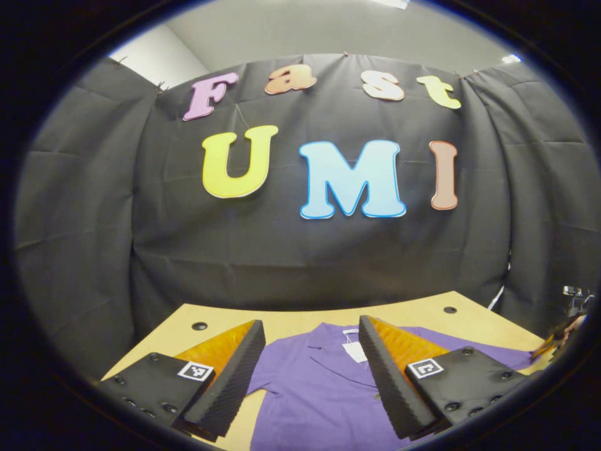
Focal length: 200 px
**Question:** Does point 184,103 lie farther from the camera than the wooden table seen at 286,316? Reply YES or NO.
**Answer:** YES

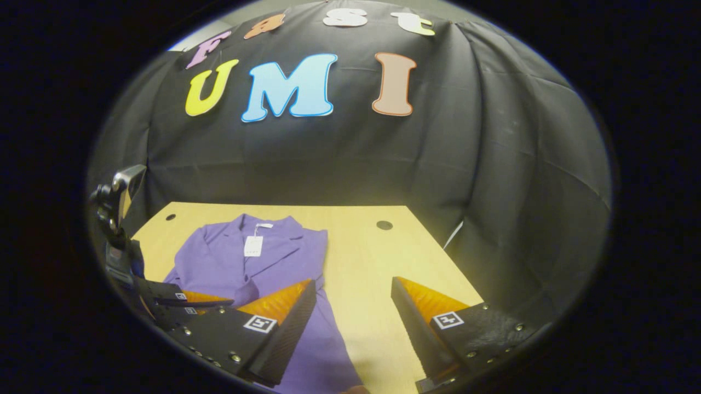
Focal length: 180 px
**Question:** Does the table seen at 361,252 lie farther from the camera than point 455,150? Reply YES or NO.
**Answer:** NO

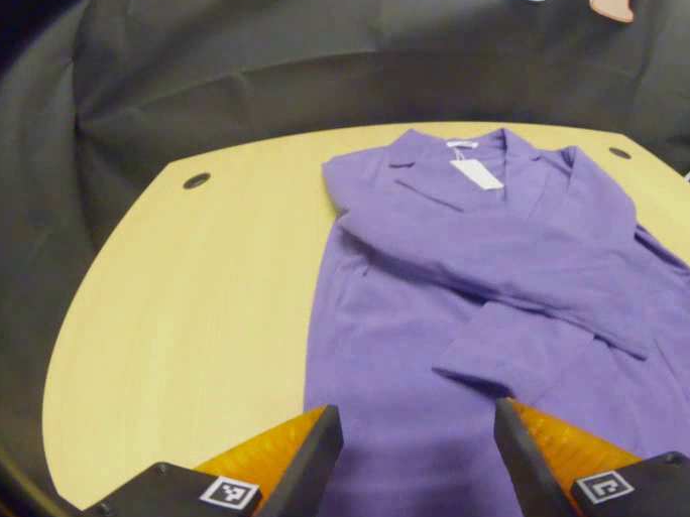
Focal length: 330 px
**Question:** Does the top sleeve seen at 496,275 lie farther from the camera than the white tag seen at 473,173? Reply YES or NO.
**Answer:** NO

